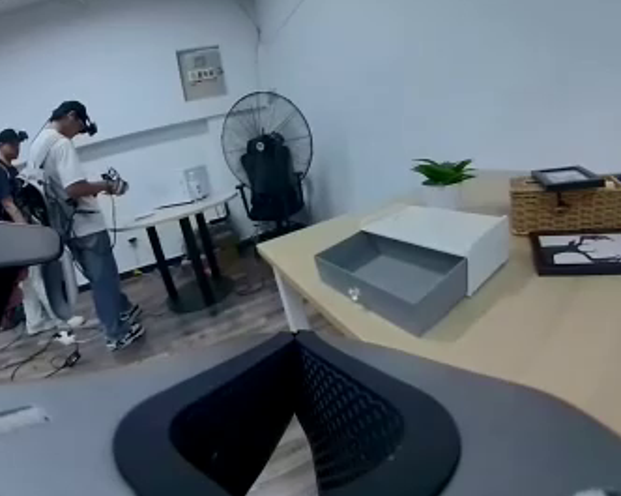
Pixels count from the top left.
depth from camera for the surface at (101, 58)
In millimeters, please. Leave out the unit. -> 1969
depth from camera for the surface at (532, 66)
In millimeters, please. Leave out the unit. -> 712
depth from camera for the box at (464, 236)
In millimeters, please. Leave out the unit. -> 415
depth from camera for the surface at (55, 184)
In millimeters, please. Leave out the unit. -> 1151
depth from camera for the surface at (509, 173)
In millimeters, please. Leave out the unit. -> 940
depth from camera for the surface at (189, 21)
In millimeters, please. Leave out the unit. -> 2214
